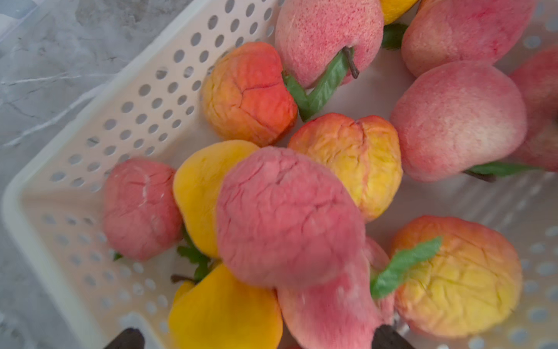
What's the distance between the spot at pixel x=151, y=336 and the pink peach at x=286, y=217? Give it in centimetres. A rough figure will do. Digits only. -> 12
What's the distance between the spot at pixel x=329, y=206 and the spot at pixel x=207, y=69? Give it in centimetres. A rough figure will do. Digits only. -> 14
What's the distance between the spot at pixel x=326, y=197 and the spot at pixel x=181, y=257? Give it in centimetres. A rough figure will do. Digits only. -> 14
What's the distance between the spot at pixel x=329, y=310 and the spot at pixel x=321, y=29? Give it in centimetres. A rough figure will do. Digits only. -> 15
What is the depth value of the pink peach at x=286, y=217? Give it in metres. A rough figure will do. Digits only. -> 0.09
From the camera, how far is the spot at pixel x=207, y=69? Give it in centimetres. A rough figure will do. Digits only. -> 18
